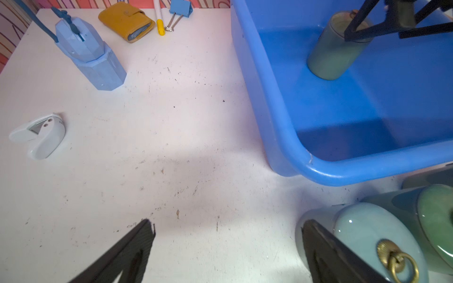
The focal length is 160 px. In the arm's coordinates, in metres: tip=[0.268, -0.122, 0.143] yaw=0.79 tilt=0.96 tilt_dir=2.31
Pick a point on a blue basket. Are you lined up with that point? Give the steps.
Blue basket: at (365, 126)
Spot straight below the gripper: (220, 229)
Gap right in the image ≈ 0.269 m
Gap up in the image ≈ 0.158 m
Image right, in the arm's axes = (cos(yaw), sin(yaw)) = (cos(0.79), sin(0.79)) = (0.704, 0.710)
Image up, in the arm's axes = (-sin(yaw), cos(yaw)) = (-0.710, 0.704)
Move = gap right × image right + gap up × image up = 0.269 × (0.704, 0.710) + 0.158 × (-0.710, 0.704) = (0.077, 0.302) m
Goal = tip + move = (0.268, -0.122) + (0.077, 0.302) = (0.345, 0.180) m
Length of the move = √(0.077² + 0.302²) = 0.312 m
Lined up (within 0.02 m)? 0.312 ≥ 0.02, so no
